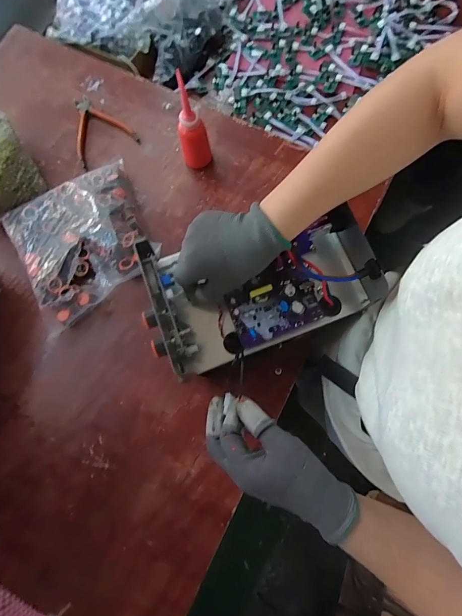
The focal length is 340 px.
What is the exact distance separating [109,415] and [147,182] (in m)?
0.385

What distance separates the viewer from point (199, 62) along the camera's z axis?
30.45 inches

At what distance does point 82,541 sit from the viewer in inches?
18.92

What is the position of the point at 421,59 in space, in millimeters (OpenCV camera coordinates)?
(146, -190, 255)

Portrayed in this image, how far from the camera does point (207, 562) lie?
1.522 ft

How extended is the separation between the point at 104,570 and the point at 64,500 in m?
0.106

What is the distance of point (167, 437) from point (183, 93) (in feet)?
1.604

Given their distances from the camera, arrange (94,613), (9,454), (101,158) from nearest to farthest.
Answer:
(94,613)
(9,454)
(101,158)

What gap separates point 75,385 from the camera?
20.76 inches

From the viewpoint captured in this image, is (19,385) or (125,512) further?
(19,385)

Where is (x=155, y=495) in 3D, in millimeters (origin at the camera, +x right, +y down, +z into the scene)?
(-105, 262, 491)

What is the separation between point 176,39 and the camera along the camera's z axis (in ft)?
2.283

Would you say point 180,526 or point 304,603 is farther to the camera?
point 304,603

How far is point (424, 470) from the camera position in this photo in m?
0.207

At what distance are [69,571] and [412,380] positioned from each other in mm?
510

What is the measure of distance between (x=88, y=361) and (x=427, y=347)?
1.544ft

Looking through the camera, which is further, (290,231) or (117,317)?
(117,317)

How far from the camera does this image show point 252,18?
2.468 ft

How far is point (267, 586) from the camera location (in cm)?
112.5

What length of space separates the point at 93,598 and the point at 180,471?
18.2cm

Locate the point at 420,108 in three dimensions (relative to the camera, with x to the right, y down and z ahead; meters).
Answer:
(0.152, -0.160, 0.270)

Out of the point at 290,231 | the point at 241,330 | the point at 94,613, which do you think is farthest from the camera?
the point at 94,613

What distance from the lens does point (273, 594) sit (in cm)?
111.4
